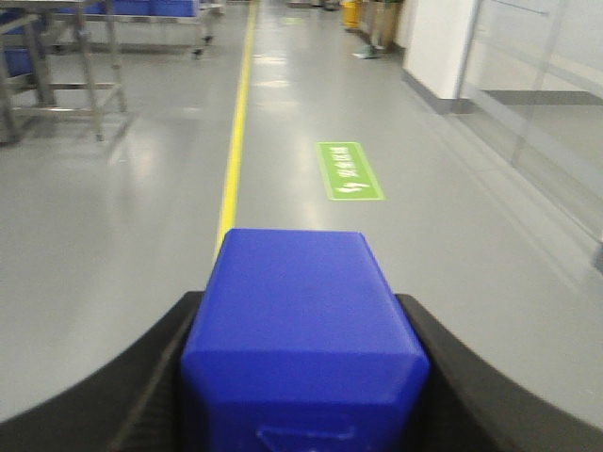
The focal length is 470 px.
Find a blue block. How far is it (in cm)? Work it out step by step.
Location: (304, 358)
Edges: (187, 340), (417, 340)
Size in the image = 417 − 187 = 230 px
Actual size ≈ 4.6 cm
Depth = focal length × actual size ÷ size in the image = 470 × 4.6 ÷ 230 = 9.4 cm
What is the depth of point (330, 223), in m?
2.05
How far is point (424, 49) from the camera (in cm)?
371.3
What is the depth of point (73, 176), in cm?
238.1
